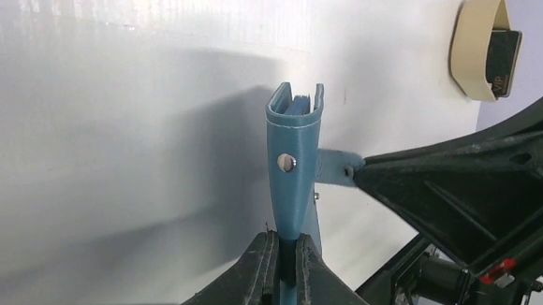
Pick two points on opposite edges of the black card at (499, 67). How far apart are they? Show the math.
True span: about 8.6 cm
Edge pixels: (494, 94), (507, 30)
Apparent span = sqrt((507 - 494)^2 + (94 - 30)^2) = 65 px
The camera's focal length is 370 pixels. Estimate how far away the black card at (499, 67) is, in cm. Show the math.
Distance from the camera = focal length * true span / apparent span = 370 * 8.6 / 65 = 49.0 cm
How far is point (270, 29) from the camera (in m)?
0.190
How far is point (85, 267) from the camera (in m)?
0.139
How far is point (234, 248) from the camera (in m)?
0.206
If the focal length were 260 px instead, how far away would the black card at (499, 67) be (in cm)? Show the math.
Distance from the camera = focal length * true span / apparent span = 260 * 8.6 / 65 = 34.4 cm
